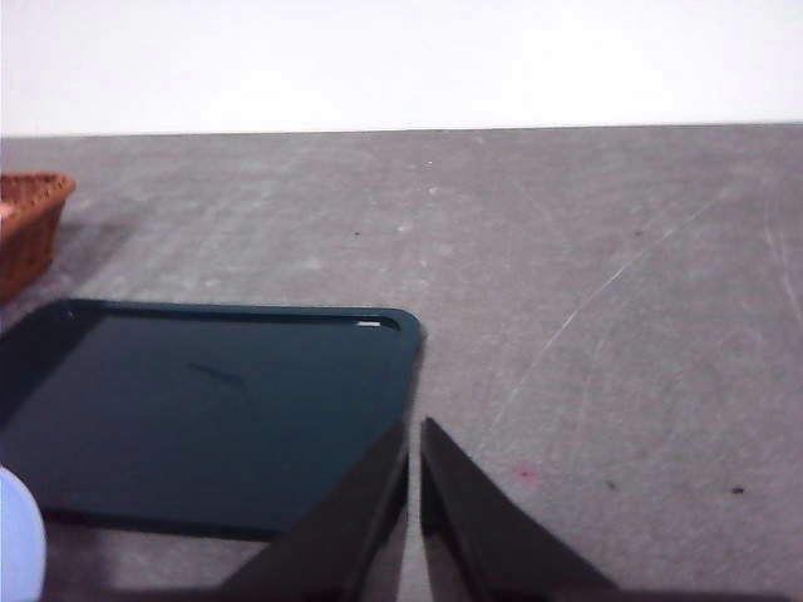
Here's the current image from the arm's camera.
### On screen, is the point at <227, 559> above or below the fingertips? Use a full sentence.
The point at <227, 559> appears below the fingertips in the picture.

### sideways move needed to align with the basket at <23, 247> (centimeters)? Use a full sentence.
Lining my fingers up with the basket at <23, 247> takes a sideways move of 27.9 centimeters to the left.

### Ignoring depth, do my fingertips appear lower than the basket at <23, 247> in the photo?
Yes.

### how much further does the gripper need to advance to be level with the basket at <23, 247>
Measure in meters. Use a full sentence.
The forward offset of the basket at <23, 247> from the gripper's fingertips along the gripper's pointing direction is 0.289 meters.

